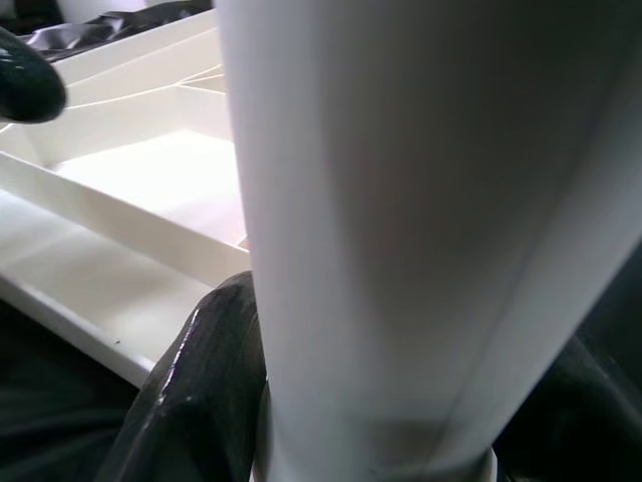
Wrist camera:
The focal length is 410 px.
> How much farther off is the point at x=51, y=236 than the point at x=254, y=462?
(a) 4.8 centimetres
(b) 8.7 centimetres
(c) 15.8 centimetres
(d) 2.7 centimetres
c
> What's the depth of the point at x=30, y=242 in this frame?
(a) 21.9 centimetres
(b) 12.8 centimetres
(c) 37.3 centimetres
a
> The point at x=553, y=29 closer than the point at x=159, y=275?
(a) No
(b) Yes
b
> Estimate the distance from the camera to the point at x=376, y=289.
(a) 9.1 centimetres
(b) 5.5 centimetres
b
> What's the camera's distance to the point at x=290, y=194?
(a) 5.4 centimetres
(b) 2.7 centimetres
a
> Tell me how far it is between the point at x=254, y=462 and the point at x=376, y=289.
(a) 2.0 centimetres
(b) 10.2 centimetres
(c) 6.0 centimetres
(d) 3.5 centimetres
d
